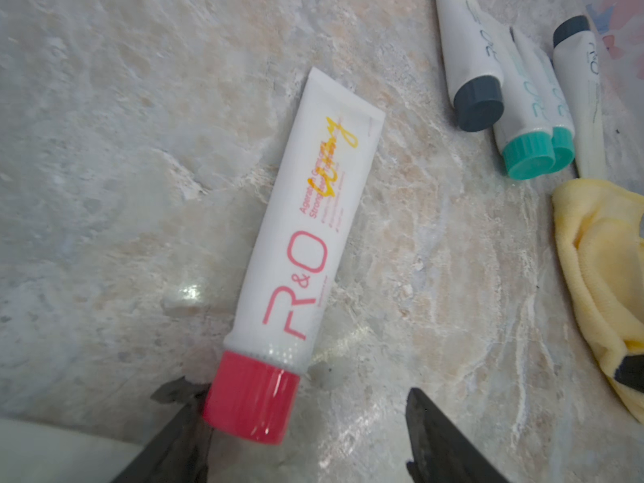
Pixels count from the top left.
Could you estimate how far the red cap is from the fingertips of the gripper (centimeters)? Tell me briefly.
roughly 2.4 centimetres

